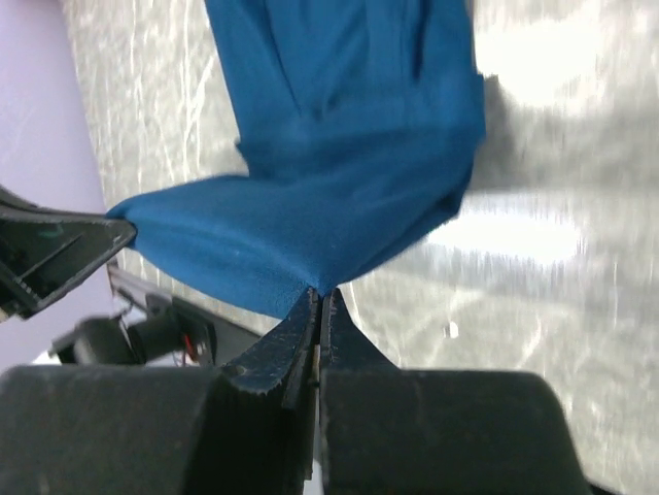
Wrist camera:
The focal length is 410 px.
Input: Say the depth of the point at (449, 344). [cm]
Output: 28.2 centimeters
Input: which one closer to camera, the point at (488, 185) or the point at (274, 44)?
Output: the point at (488, 185)
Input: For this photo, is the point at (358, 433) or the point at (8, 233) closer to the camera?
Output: the point at (358, 433)
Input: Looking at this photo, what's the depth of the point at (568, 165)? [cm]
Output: 20.5 centimeters
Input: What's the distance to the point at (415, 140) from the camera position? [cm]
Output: 24.4 centimeters
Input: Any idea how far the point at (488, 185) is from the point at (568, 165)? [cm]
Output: 4.3 centimeters
